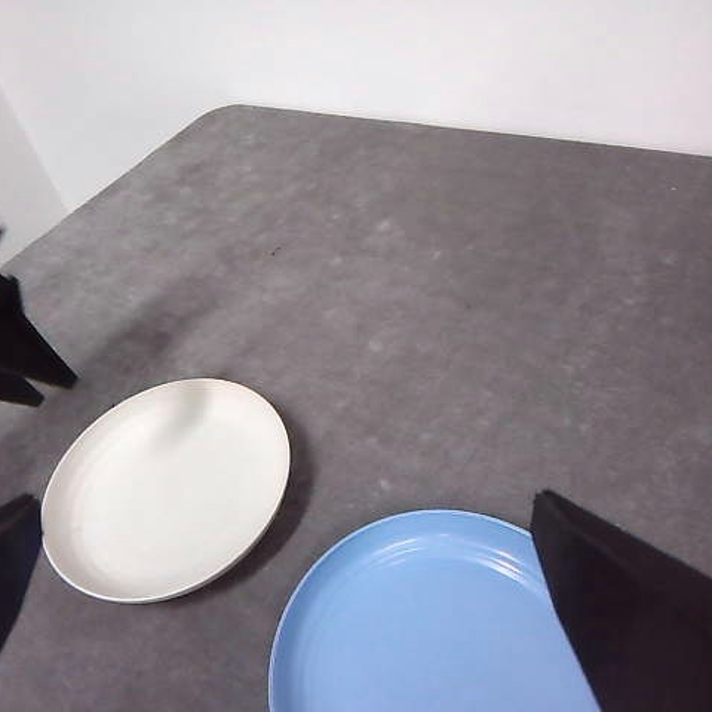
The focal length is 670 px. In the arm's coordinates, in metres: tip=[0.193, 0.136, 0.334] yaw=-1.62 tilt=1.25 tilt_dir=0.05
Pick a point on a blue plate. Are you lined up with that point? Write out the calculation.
Blue plate: at (438, 614)
Going straight down, the gripper lands: below the image
Offset right in the image ~ 0.011 m
Offset up in the image ~ 0.136 m
Image right, in the arm's axes = (cos(yaw), sin(yaw)) = (cos(-1.62), sin(-1.62)) = (-0.049, -0.999)
Image up, in the arm's axes = (-sin(yaw), cos(yaw)) = (0.999, -0.049)
Move = offset right * image right + offset up * image up = 0.011 * (-0.049, -0.999) + 0.136 * (0.999, -0.049) = (0.135, -0.018) m
Goal = tip + move = (0.193, 0.136) + (0.135, -0.018) = (0.328, 0.118) m
Length of the move = sqrt(0.135**2 + (-0.018)**2) = 0.136 m
Lined up (within 0.02 m)? 0.136 >= 0.02, so no
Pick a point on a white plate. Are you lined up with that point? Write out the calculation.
White plate: at (168, 487)
Going straight down, the gripper lands: below the image
Offset right in the image ~ -0.177 m
Offset up in the image ~ 0.258 m
Image right, in the arm's axes = (cos(yaw), sin(yaw)) = (cos(-1.62), sin(-1.62)) = (-0.049, -0.999)
Image up, in the arm's axes = (-sin(yaw), cos(yaw)) = (0.999, -0.049)
Move = offset right * image right + offset up * image up = -0.177 * (-0.049, -0.999) + 0.258 * (0.999, -0.049) = (0.266, 0.164) m
Goal = tip + move = (0.193, 0.136) + (0.266, 0.164) = (0.459, 0.300) m
Length of the move = sqrt(0.266**2 + 0.164**2) = 0.312 m
Lined up (within 0.02 m)? 0.312 >= 0.02, so no
